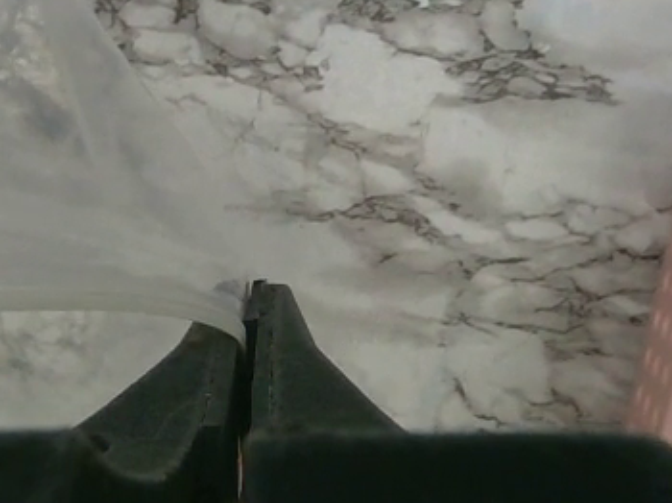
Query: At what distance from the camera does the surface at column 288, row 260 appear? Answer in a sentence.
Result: The camera sees the surface at column 288, row 260 at a depth of 338 mm.
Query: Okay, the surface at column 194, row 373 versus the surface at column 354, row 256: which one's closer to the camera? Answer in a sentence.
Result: Between the surface at column 194, row 373 and the surface at column 354, row 256, the lens is nearest to the surface at column 194, row 373.
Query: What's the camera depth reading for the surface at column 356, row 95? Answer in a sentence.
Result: The photo places the surface at column 356, row 95 at a depth of 328 mm.
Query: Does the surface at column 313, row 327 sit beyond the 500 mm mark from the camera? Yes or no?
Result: no
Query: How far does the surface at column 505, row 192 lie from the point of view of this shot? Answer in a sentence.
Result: From where the picture was taken, the surface at column 505, row 192 is about 321 mm away.
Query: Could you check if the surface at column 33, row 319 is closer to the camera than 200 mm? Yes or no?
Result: no
